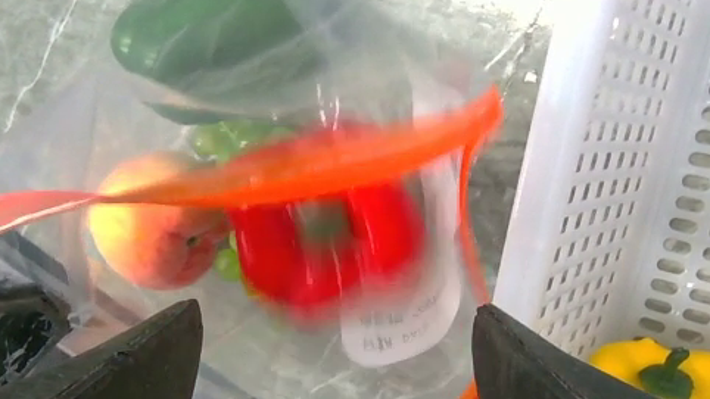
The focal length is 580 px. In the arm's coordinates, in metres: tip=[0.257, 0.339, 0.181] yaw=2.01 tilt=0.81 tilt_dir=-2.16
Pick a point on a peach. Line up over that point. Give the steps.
Peach: at (159, 248)
Going straight down, the gripper lands at: (504, 224)
Error right in the image ≈ -0.170 m
Error up in the image ≈ -0.018 m
Image right, in the arm's axes = (cos(yaw), sin(yaw)) = (cos(2.01), sin(2.01)) = (-0.425, 0.905)
Image up, in the arm's axes = (-sin(yaw), cos(yaw)) = (-0.905, -0.425)
Move = error right · image right + error up · image up = -0.170 · (-0.425, 0.905) + (-0.018) · (-0.905, -0.425) = (0.089, -0.146) m
Goal = tip + move = (0.257, 0.339) + (0.089, -0.146) = (0.346, 0.193) m
Distance to move = √(0.089² + (-0.146)²) = 0.171 m
Lined up before moving (within 0.02 m)? 0.171 ≥ 0.02, so no
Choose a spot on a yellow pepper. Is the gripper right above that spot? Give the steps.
Yellow pepper: at (703, 382)
Going straight down, the gripper lands at: (504, 224)
Error right in the image ≈ 0.092 m
Error up in the image ≈ -0.051 m
Image right, in the arm's axes = (cos(yaw), sin(yaw)) = (cos(2.01), sin(2.01)) = (-0.425, 0.905)
Image up, in the arm's axes = (-sin(yaw), cos(yaw)) = (-0.905, -0.425)
Move = error right · image right + error up · image up = 0.092 · (-0.425, 0.905) + (-0.051) · (-0.905, -0.425) = (0.007, 0.105) m
Goal = tip + move = (0.257, 0.339) + (0.007, 0.105) = (0.264, 0.444) m
Distance to move = √(0.007² + 0.105²) = 0.105 m
Lined up (within 0.02 m)? 0.105 ≥ 0.02, so no
